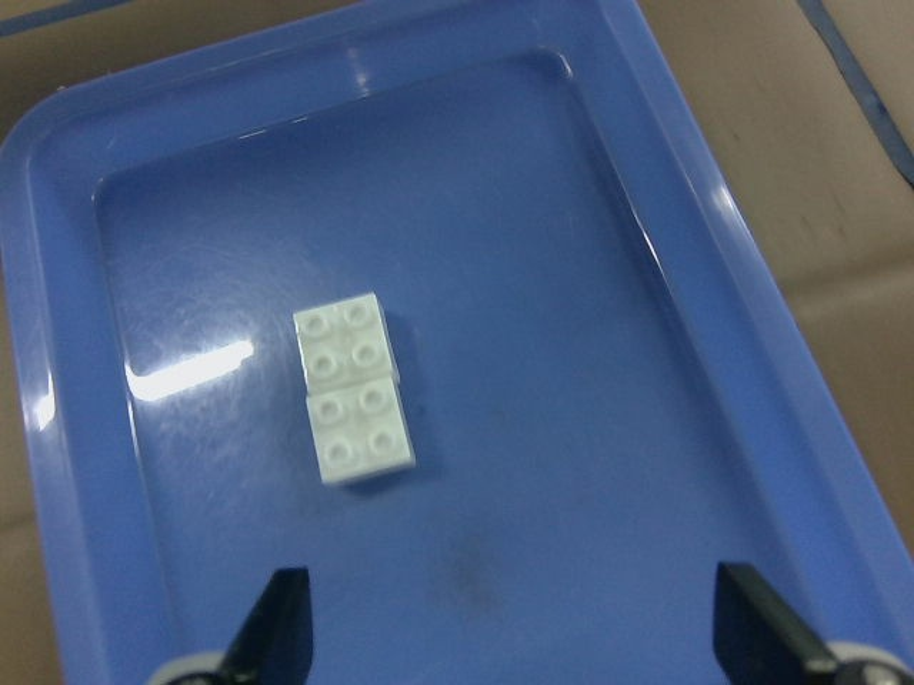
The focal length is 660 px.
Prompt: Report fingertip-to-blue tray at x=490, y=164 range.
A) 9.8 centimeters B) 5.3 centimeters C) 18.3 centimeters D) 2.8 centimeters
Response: C

